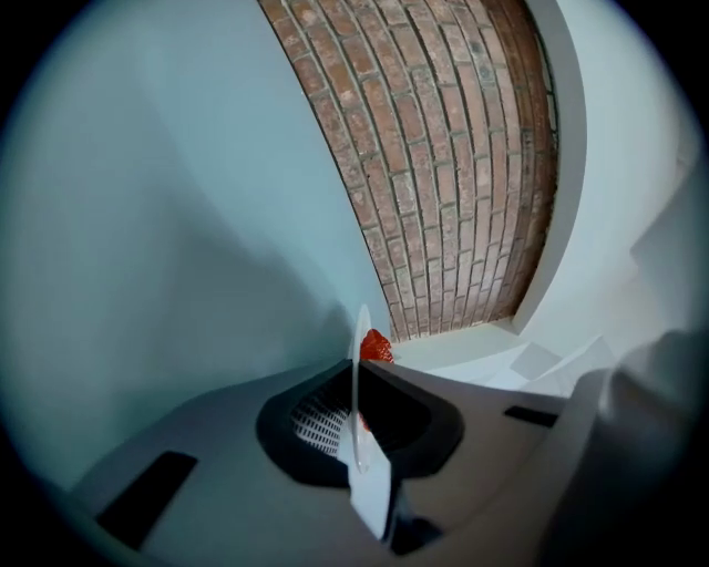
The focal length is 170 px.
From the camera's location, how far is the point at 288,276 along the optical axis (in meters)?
0.125

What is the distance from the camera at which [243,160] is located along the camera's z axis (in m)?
0.091

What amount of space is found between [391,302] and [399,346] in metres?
0.371

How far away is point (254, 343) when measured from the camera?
82mm

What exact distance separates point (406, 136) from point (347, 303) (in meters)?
0.396

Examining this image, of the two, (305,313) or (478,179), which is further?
(478,179)

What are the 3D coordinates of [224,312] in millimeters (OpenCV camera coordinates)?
(-64, 16, 70)

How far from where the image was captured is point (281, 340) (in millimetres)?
104

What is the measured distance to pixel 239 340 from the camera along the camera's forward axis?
0.074 m

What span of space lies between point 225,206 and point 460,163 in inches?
19.70

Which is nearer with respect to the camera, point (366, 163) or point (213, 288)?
point (213, 288)

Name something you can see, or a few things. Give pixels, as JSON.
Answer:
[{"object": "strawberry", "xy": [374, 347]}]

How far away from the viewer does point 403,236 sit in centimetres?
48.4

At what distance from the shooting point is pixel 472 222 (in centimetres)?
43.7

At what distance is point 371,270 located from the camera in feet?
1.632

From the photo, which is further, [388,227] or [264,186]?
[388,227]

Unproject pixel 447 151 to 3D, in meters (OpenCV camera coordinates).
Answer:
(0.226, -0.319, 0.318)

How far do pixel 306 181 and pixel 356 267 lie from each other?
185 mm
